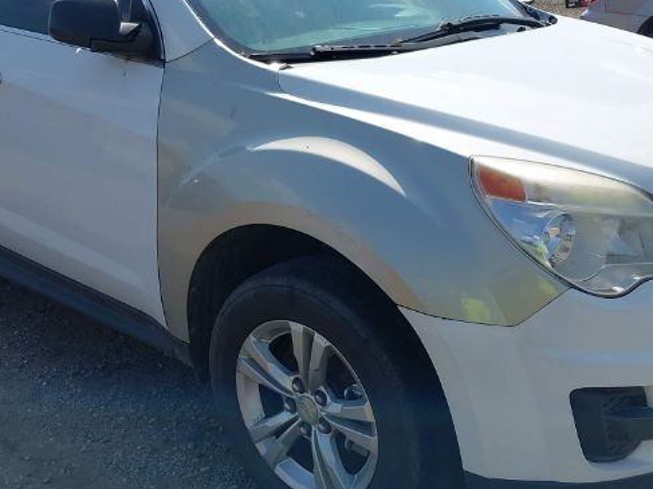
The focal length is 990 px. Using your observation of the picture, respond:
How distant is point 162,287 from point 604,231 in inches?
56.9

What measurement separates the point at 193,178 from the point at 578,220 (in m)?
1.15

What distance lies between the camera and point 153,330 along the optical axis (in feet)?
10.8

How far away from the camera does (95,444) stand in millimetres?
3496

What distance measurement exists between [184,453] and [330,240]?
1.24 m

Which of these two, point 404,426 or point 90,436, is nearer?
point 404,426

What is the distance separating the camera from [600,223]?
232cm

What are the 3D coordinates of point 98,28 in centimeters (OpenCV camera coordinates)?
(-69, -66, 299)

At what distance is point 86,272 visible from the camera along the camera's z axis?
3.49 meters

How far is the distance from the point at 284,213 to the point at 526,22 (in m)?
1.56

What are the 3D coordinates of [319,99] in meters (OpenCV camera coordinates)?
(-0.02, -0.40, 2.70)

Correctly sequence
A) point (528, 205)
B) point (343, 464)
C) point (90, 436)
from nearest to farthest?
point (528, 205) → point (343, 464) → point (90, 436)

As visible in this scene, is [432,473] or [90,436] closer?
[432,473]

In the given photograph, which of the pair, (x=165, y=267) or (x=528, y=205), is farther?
(x=165, y=267)

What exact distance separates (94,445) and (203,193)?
1.15m

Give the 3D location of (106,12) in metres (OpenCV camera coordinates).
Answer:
(-0.67, -0.70, 2.98)

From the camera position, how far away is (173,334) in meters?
3.22

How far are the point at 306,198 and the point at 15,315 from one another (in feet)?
8.12

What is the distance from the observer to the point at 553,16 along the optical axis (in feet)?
13.0

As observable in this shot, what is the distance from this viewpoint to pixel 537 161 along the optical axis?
239 cm

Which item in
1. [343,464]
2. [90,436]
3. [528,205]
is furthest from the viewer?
[90,436]

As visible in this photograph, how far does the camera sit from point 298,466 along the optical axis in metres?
2.98

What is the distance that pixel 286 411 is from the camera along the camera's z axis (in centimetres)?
293
